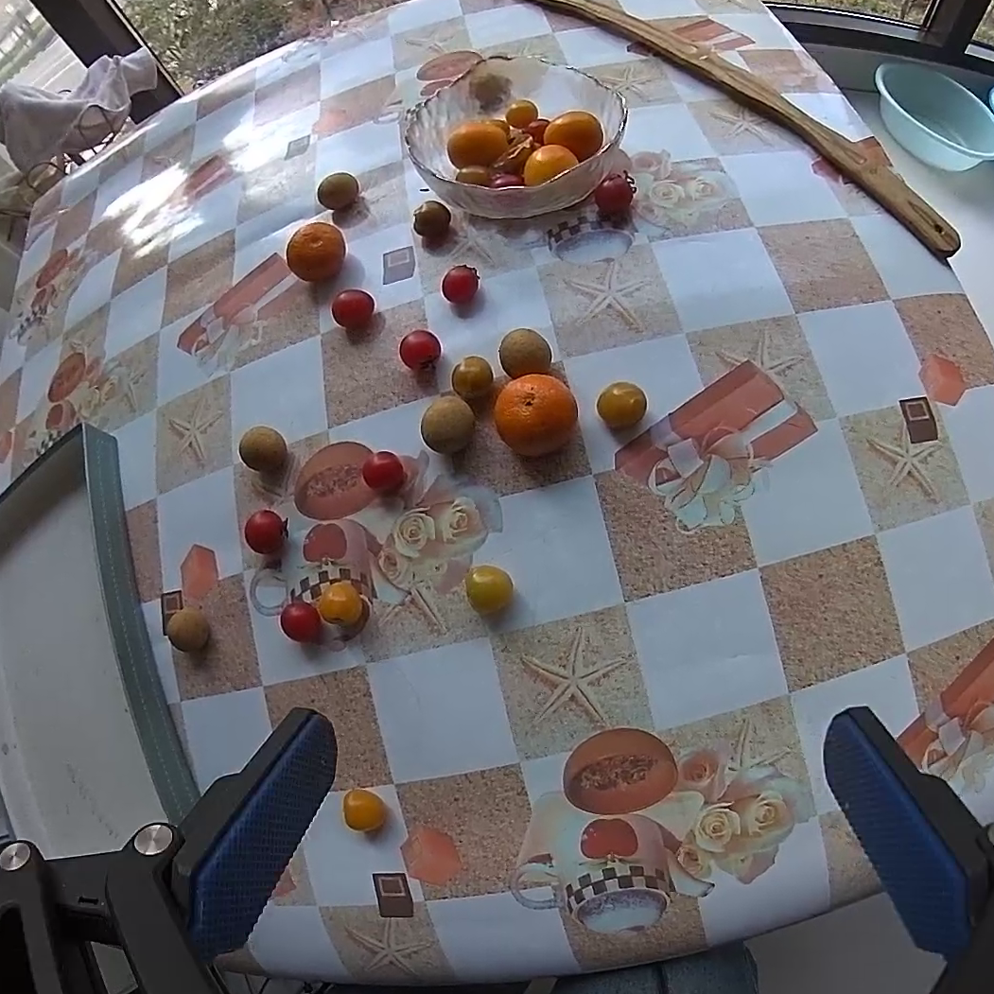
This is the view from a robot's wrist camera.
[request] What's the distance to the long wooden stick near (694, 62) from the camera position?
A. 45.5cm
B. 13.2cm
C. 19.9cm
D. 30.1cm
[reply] D
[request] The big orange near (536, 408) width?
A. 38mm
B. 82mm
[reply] A
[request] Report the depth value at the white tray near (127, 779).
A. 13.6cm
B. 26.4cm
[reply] B
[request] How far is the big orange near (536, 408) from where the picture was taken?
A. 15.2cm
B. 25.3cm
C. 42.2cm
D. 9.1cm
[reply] B
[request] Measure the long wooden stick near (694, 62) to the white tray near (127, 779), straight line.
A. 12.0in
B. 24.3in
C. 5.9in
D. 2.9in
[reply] B
